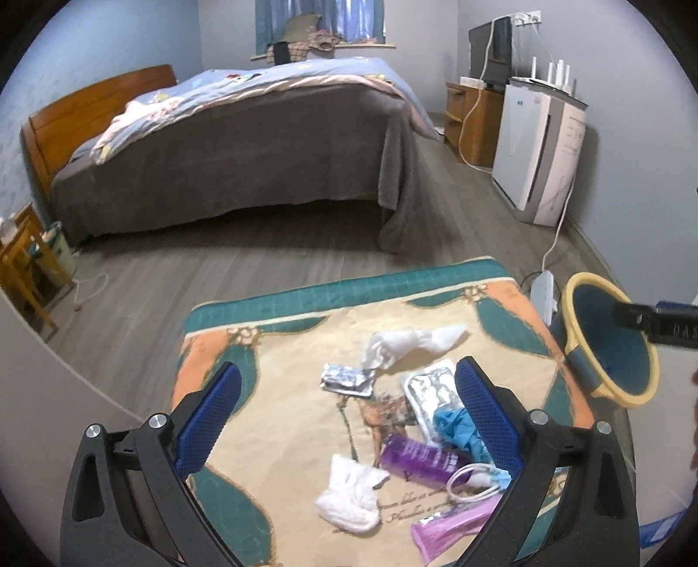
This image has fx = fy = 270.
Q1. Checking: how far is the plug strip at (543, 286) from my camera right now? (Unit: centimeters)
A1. 61.2cm

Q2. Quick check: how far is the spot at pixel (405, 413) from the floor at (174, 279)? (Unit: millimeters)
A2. 835mm

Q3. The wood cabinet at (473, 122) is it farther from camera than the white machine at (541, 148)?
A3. yep

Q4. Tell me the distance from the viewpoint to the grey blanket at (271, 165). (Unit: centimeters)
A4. 70.7cm

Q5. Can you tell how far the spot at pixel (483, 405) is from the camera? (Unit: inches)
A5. 3.2in

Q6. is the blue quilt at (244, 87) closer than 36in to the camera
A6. yep

